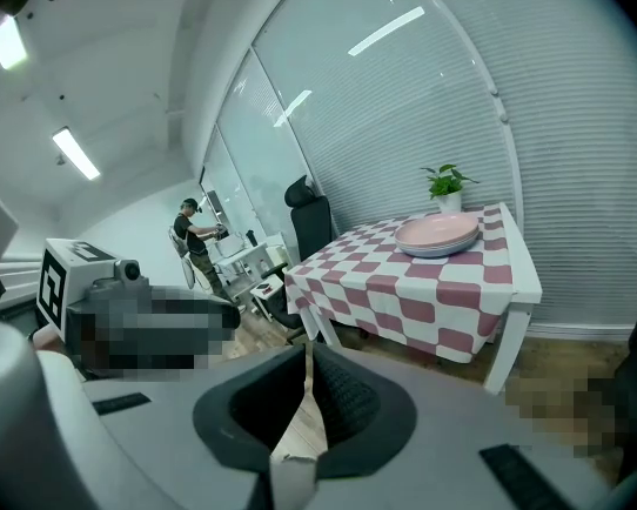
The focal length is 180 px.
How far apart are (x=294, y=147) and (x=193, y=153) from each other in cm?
270.7

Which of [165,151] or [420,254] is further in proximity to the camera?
[165,151]

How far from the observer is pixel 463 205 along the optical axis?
69.2 cm

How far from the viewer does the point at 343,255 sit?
2.384 feet

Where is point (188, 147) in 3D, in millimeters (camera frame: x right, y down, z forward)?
(-2433, -2058, 2572)

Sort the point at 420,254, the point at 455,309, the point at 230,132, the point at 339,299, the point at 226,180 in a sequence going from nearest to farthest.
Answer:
the point at 455,309 < the point at 420,254 < the point at 339,299 < the point at 230,132 < the point at 226,180

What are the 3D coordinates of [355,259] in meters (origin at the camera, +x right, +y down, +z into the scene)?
(0.135, 0.015, 0.642)

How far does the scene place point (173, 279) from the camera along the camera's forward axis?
2973 millimetres

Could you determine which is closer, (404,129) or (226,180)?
(404,129)

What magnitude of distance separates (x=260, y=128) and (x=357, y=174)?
39.14 inches

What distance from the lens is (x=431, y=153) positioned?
0.688 metres

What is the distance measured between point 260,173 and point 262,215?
49.8cm

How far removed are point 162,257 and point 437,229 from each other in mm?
4197

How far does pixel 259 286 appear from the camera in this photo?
1753mm

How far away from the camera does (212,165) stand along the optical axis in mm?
2272

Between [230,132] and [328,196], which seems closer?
[328,196]

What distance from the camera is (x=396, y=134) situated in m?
0.747

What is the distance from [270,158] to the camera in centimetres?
139.6

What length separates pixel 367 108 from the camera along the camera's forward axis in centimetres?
75.9

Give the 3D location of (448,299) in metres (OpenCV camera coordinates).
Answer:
(0.270, 0.090, 0.320)

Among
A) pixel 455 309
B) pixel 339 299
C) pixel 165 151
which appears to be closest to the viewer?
pixel 455 309

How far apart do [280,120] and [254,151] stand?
0.493 metres

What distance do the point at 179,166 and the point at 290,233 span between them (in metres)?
3.312
